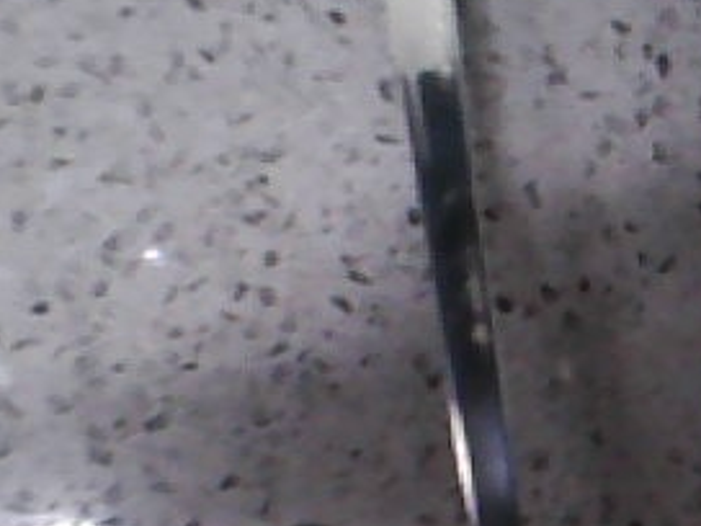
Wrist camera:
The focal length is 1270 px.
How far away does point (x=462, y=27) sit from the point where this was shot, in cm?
14.7
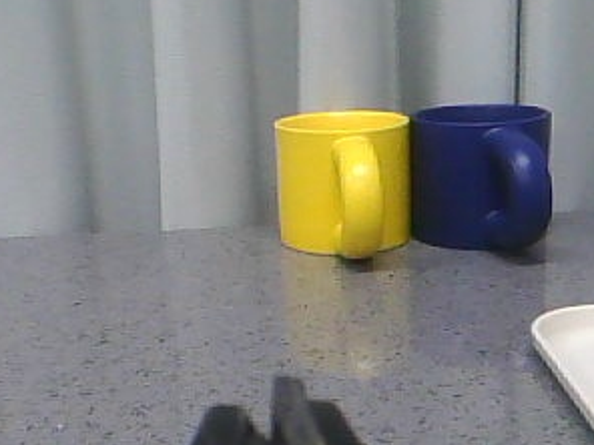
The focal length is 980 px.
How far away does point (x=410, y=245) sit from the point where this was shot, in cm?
64.6
